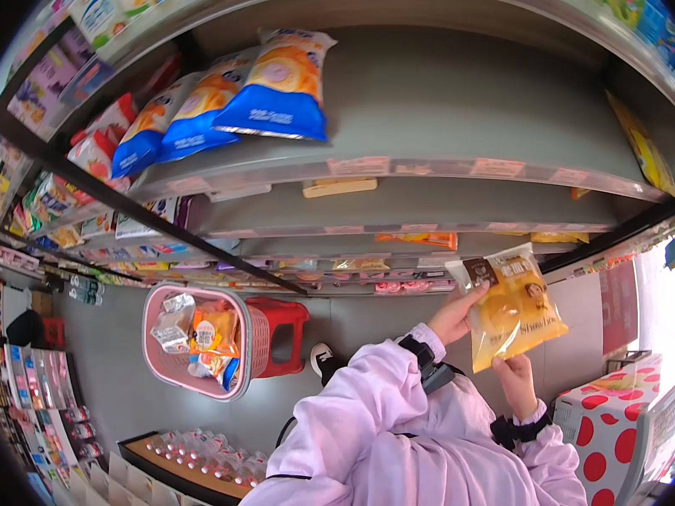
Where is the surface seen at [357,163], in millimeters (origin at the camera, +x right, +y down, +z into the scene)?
(18, -81, 226)

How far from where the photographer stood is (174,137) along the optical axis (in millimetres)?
220

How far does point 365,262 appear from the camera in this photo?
70.9 centimetres

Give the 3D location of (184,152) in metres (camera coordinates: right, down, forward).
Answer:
(-0.165, -0.106, 0.228)

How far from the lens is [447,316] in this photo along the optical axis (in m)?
0.375

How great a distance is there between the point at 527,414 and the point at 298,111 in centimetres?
50.3

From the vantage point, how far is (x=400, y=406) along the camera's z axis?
0.272 m

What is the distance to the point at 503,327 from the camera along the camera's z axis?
321mm

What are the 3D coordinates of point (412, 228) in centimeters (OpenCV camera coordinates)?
(11.5, -3.7, 38.8)

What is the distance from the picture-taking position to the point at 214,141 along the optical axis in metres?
0.223

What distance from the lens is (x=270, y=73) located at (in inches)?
7.69

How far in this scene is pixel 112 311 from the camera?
1668mm

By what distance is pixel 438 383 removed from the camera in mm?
332
